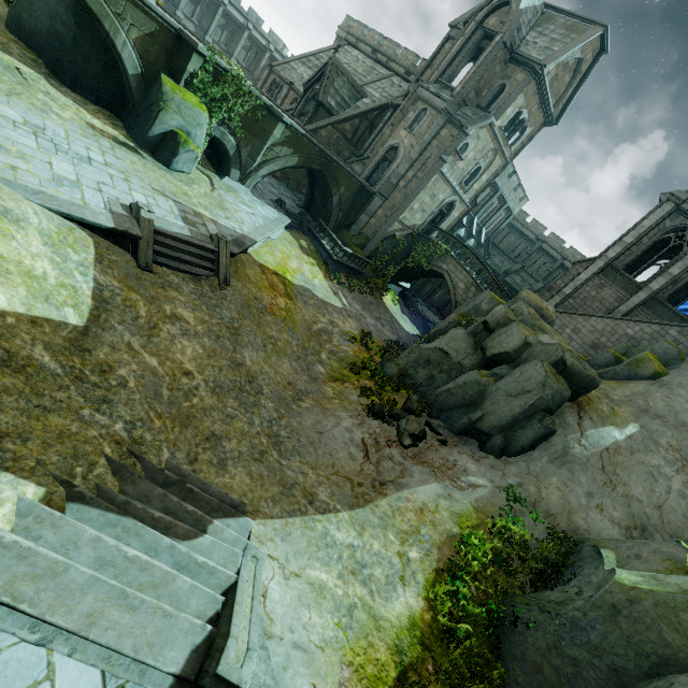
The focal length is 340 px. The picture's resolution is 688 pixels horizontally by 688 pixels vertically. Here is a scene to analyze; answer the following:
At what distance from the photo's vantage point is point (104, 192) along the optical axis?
11398 millimetres

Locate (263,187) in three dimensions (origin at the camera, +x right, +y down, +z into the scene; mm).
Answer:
(-6071, -11857, 26078)

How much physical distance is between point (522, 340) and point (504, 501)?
6502mm

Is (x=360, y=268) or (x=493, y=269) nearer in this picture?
(x=360, y=268)

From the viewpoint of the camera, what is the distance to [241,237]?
16281 mm

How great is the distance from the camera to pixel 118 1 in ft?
44.8

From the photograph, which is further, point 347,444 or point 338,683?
point 347,444

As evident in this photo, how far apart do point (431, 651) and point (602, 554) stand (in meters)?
5.50

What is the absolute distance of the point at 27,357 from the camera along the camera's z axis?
6.47 metres

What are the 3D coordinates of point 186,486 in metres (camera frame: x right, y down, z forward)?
(-3.24, 2.93, 7.08)

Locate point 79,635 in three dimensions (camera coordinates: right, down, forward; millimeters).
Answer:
(-3214, 3540, 4172)

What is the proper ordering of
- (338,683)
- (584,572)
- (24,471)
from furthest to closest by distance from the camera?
(584,572) → (338,683) → (24,471)

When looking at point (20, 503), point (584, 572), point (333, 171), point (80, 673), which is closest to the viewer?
point (80, 673)

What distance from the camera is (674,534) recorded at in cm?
1162

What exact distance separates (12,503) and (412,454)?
34.1ft

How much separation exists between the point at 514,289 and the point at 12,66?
43543mm

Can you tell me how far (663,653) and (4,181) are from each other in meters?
18.0

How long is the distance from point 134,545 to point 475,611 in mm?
7719

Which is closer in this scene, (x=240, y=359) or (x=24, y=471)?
(x=24, y=471)

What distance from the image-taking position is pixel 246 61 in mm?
47812

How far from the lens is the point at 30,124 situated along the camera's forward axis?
1139 cm

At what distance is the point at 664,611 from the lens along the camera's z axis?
7.06 metres

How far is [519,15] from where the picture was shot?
918 inches
